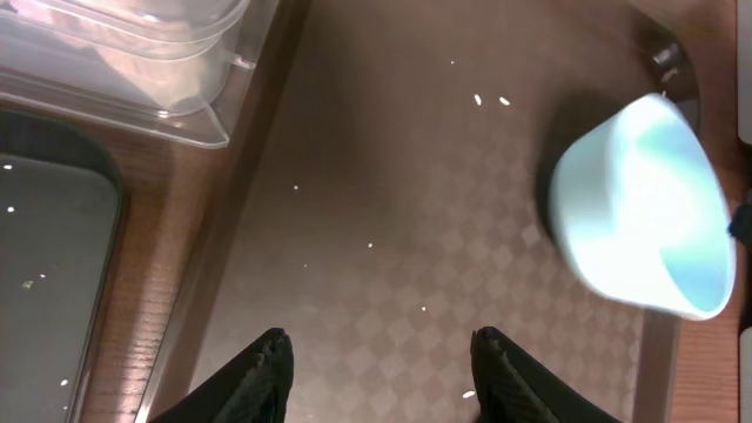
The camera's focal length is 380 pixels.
Question: How would the gripper need to translate, in its own coordinates, for its tips to touch the black tray at column 61, row 182, in centimetres?
Answer: Left by 12.7cm / up by 1.6cm / forward by 7.1cm.

